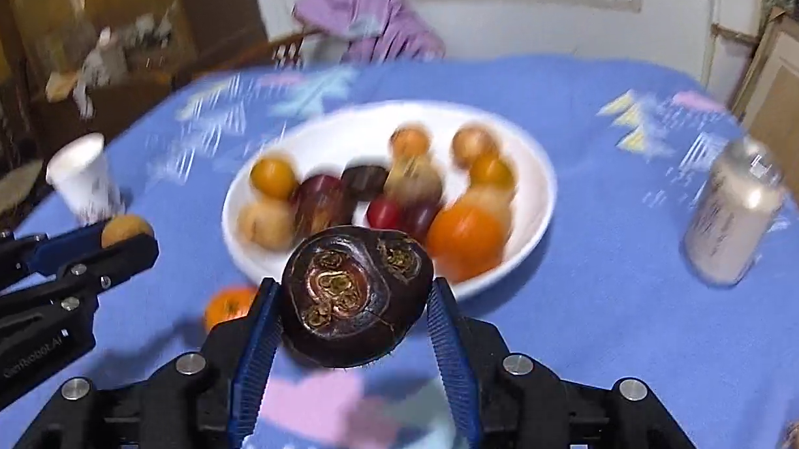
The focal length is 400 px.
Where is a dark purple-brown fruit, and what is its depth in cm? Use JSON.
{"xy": [358, 303], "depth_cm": 11.3}
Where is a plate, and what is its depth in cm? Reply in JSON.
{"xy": [540, 173], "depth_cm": 28.5}
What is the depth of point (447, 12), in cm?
125.2
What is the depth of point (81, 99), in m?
1.22
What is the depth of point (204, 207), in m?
0.38
